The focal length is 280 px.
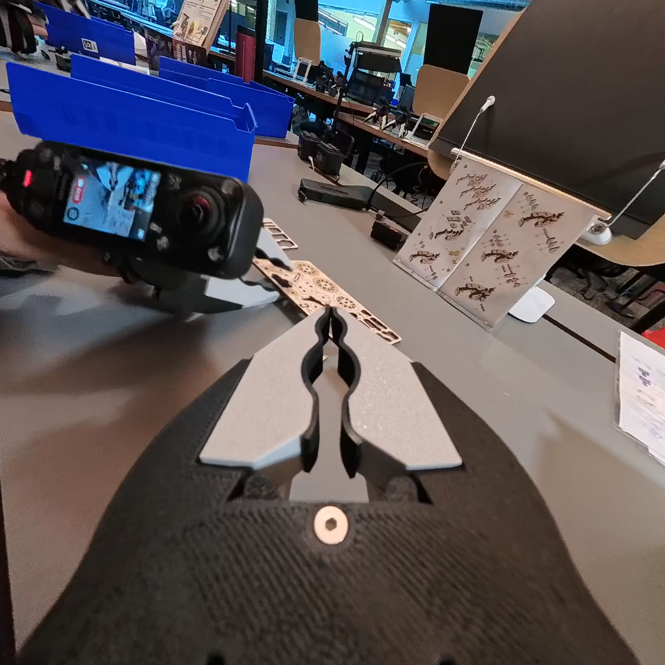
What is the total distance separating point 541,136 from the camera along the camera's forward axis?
347mm

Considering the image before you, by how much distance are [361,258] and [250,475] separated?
1.286 ft

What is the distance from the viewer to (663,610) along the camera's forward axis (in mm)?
176

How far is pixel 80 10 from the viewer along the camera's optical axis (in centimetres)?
103.4

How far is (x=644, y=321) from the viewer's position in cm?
149.7

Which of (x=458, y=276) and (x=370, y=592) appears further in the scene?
(x=458, y=276)

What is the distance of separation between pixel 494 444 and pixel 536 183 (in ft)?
1.309

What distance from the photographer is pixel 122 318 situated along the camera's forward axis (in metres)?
0.231

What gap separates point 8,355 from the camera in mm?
185

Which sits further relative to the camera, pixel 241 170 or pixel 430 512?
pixel 241 170

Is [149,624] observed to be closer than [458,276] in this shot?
Yes

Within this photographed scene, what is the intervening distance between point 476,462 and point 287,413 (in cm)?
4.7

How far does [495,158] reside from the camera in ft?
1.232

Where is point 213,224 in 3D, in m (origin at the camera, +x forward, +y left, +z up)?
(0.117, 0.050, 0.045)

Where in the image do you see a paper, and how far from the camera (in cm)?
[644, 392], 35.4 cm

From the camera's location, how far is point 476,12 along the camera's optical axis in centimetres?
128.7

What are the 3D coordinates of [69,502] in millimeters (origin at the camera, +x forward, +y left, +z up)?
(141, 133, -86)

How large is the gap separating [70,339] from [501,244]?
17.71 inches
